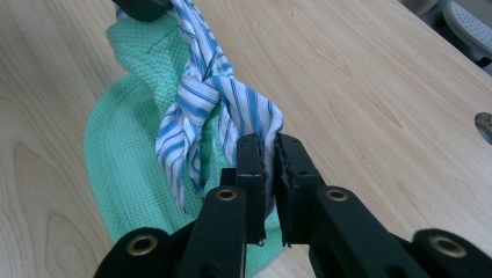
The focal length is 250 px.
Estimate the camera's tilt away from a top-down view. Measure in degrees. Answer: 31
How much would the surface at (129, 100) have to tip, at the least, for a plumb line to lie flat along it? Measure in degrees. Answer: 86
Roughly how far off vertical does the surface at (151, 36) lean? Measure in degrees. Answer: 45
